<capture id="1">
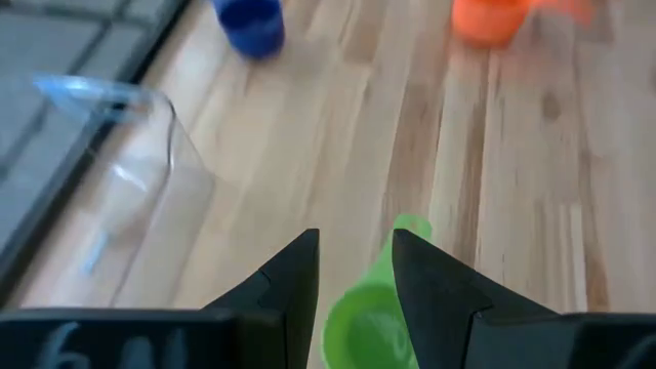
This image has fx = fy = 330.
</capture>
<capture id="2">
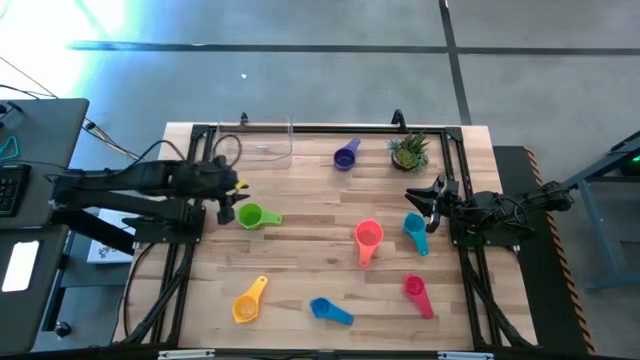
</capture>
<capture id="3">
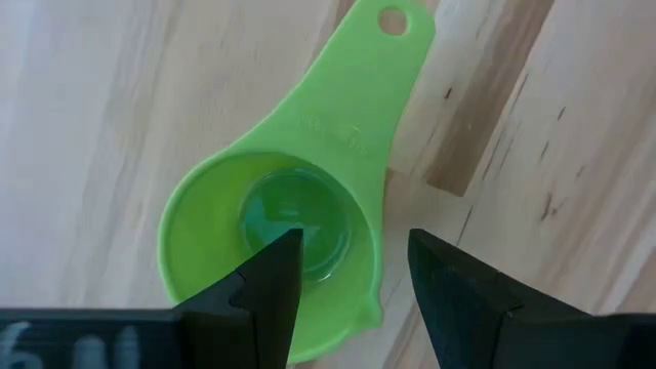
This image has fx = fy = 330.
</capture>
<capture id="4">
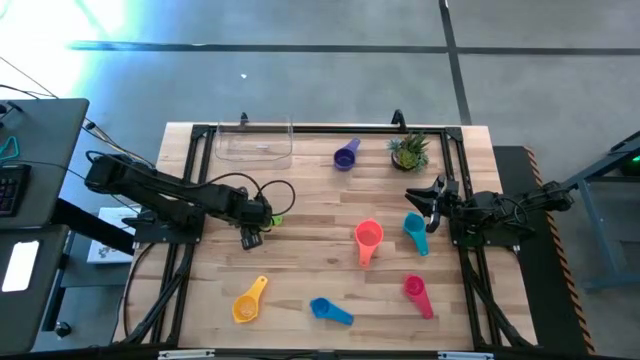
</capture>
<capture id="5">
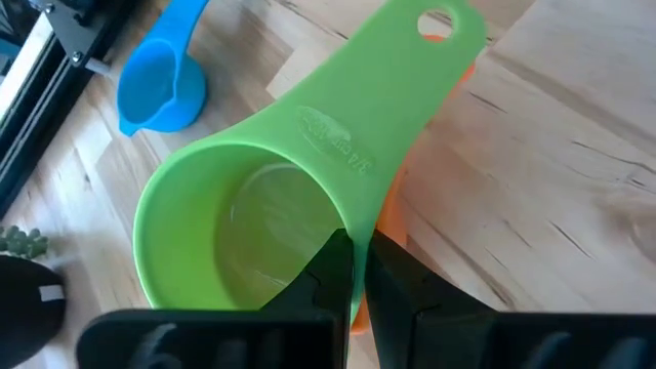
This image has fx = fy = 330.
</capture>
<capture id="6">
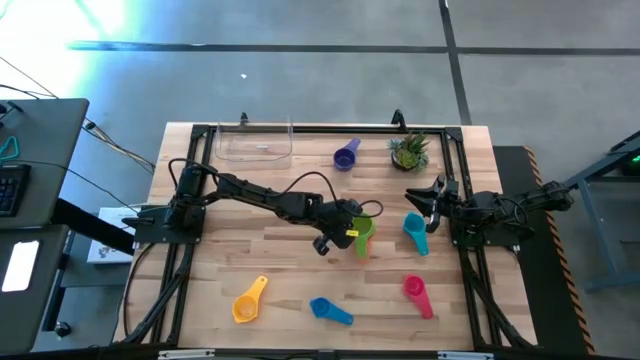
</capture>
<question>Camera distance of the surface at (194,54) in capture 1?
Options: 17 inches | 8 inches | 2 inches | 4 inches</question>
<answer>17 inches</answer>
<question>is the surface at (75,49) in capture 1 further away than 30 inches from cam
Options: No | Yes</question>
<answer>Yes</answer>
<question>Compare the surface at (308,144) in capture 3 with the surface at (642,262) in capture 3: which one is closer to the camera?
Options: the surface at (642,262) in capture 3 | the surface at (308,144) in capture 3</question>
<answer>the surface at (308,144) in capture 3</answer>
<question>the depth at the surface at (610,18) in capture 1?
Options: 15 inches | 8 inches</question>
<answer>15 inches</answer>
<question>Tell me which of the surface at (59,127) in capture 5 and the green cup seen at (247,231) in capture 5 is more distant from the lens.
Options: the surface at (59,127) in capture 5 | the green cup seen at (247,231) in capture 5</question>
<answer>the surface at (59,127) in capture 5</answer>
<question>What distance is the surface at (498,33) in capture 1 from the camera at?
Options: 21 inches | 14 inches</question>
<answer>14 inches</answer>
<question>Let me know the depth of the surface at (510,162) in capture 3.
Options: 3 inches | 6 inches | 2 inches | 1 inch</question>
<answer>6 inches</answer>
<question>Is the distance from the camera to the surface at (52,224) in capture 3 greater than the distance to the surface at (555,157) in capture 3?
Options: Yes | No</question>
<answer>Yes</answer>
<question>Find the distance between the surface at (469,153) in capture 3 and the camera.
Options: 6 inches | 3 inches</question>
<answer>6 inches</answer>
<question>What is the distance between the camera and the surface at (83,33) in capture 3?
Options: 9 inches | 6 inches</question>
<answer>6 inches</answer>
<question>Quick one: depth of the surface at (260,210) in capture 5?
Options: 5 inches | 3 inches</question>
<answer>5 inches</answer>
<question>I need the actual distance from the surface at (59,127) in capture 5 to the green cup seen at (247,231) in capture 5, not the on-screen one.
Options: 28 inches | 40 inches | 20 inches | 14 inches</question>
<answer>14 inches</answer>
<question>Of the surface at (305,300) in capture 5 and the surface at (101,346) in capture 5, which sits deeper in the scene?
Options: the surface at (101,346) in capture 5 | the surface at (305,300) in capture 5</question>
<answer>the surface at (305,300) in capture 5</answer>
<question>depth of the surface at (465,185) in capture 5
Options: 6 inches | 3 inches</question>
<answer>6 inches</answer>
